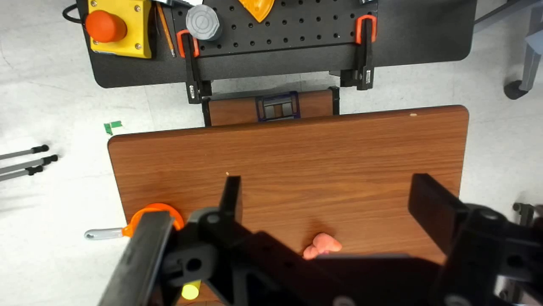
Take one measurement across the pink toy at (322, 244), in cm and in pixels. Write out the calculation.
Actual span ≈ 6.3 cm
Edge pixels: (304, 249), (337, 240)
Span in pixels = sqrt((337 - 304)^2 + (249 - 240)^2) = 34 px
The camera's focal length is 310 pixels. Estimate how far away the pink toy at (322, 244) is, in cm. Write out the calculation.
Distance = focal length * actual span / span in pixels = 310 * 6.3 / 34 = 57.4 cm
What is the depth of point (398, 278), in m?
0.09
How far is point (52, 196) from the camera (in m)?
1.38
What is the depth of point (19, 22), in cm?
116.8
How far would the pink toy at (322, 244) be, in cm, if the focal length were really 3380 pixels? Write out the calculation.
Distance = focal length * actual span / span in pixels = 3380 * 6.3 / 34 = 626.3 cm
